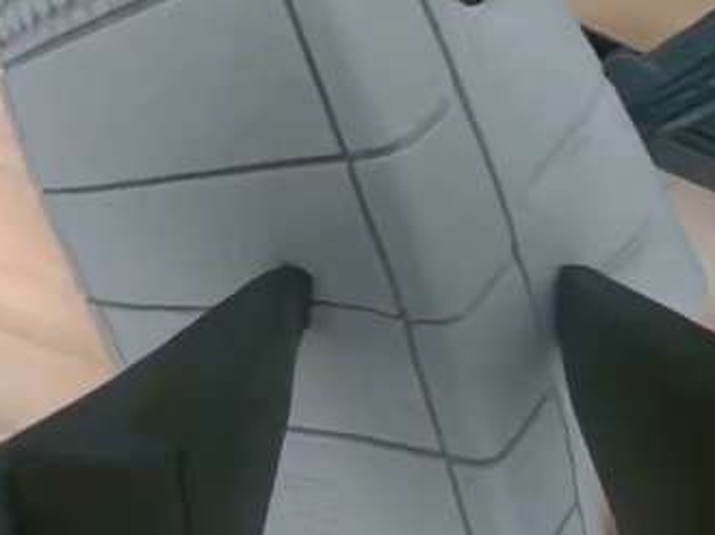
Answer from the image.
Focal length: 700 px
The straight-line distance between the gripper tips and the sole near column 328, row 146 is 3.2 cm.
